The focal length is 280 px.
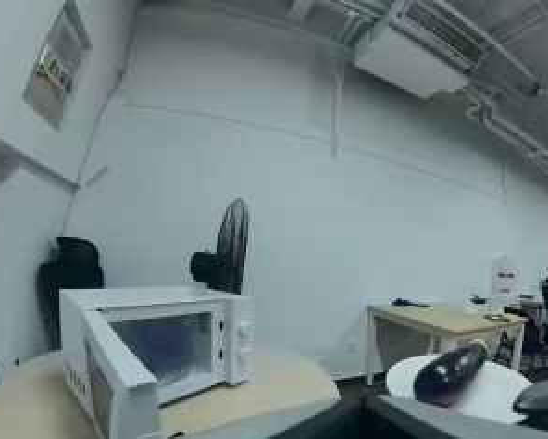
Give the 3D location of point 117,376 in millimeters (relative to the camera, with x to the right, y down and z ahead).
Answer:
(-165, 147, 254)

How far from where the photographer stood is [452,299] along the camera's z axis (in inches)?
102.11

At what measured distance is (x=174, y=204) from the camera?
2.061m

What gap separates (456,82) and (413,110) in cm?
57.7

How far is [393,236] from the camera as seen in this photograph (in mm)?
2470

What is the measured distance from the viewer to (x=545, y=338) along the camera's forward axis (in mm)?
1799

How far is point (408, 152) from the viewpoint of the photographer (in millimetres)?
2618

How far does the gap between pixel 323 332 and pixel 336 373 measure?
0.414 meters

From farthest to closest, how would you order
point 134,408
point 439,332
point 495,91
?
point 495,91 → point 439,332 → point 134,408

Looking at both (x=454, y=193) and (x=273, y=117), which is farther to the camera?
(x=454, y=193)

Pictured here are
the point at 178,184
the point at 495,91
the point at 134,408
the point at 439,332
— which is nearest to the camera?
the point at 134,408

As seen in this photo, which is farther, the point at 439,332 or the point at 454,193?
the point at 454,193

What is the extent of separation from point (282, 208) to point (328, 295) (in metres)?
0.810

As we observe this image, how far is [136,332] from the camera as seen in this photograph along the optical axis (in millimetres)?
801

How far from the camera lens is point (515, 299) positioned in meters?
2.572

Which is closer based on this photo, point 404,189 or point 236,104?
point 236,104

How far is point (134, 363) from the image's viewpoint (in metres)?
0.286

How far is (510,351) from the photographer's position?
1.989m

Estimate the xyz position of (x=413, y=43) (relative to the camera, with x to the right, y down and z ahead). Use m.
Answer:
(1.015, -1.470, 1.923)

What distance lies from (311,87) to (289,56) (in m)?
0.346

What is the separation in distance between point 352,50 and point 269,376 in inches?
109.16

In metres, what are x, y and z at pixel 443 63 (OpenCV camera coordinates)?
(1.352, -1.417, 2.011)

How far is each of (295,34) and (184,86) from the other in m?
1.098
